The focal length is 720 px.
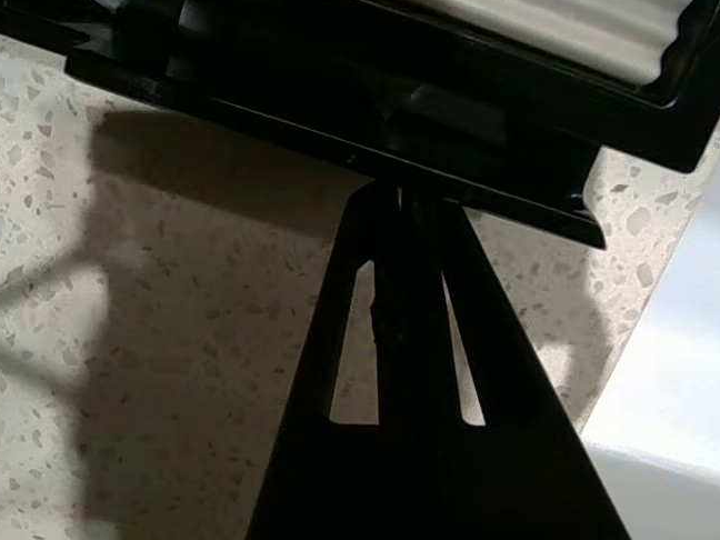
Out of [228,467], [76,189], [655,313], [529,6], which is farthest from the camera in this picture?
[655,313]

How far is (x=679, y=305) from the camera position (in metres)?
0.334

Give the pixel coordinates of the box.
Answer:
[340,95]

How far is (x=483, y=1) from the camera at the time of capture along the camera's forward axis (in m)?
0.092

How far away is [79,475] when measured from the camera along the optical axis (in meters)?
0.196

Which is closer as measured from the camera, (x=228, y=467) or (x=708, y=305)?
(x=228, y=467)

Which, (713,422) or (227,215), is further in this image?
(713,422)

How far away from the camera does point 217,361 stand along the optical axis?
185mm

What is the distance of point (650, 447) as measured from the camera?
0.344 metres

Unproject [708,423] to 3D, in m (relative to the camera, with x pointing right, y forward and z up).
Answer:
(0.162, 0.347, -0.072)

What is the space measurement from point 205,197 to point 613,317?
106mm

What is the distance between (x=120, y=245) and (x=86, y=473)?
2.62 inches

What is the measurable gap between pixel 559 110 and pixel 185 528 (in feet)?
0.526

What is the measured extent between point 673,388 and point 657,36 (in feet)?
0.925

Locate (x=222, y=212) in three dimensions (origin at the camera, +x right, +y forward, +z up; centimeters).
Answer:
(-3.3, 17.2, 1.4)

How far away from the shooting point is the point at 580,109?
94 millimetres

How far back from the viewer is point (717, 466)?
1.154ft

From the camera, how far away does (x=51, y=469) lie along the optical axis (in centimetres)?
19.5
